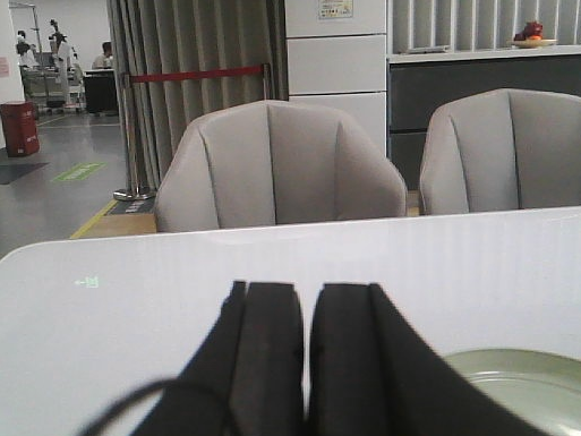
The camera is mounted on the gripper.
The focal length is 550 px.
The surface at x=529, y=433 has a depth from the camera of 0.068 meters.
The surface at x=168, y=432 has a depth from the camera of 0.071 meters.
The surface at x=263, y=127 has a depth from the camera of 1.181 meters.
